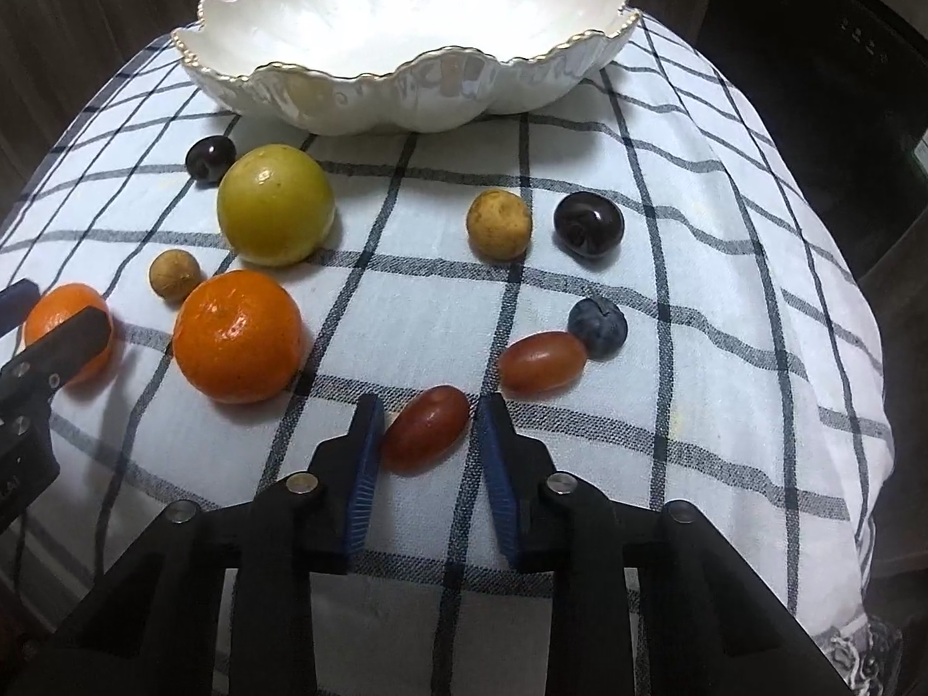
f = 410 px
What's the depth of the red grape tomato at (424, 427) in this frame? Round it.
Approximately 4 in.
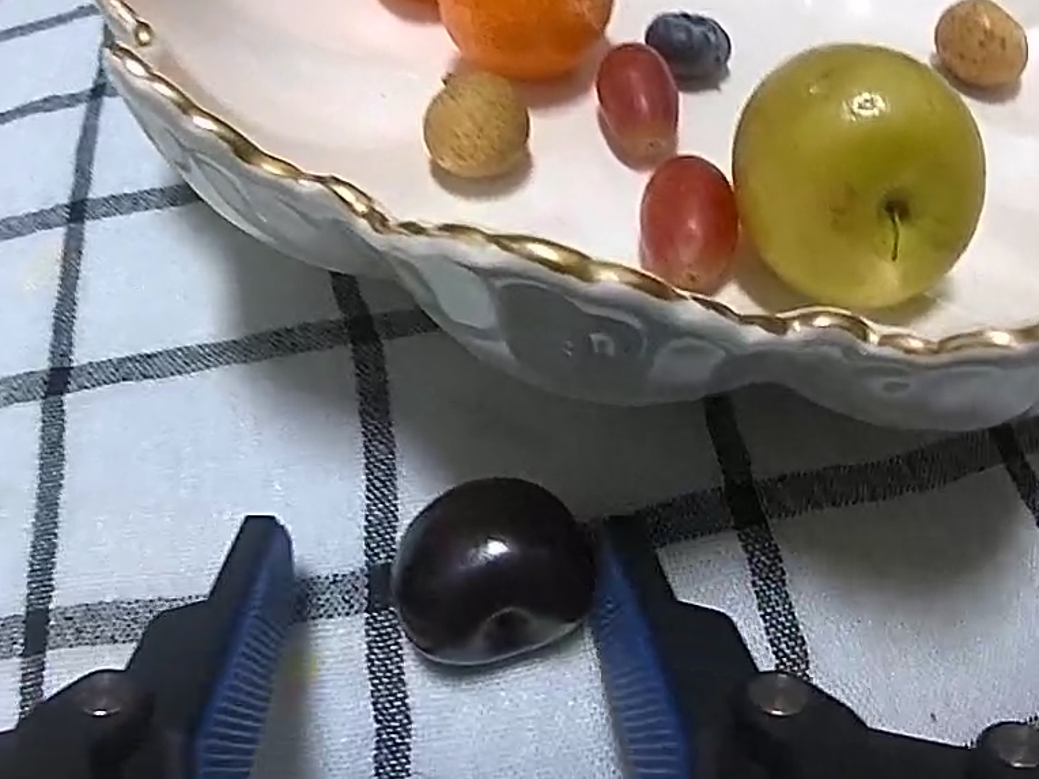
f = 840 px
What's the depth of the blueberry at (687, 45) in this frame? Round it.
Approximately 7 in.
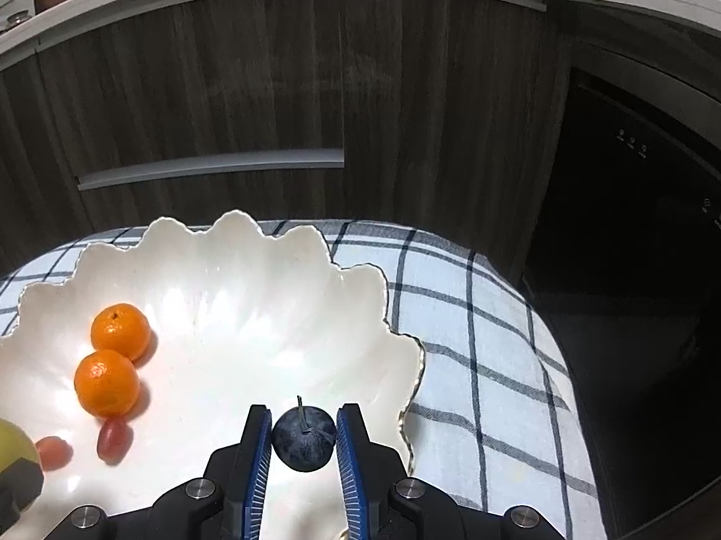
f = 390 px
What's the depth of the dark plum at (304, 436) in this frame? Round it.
Approximately 4 in.
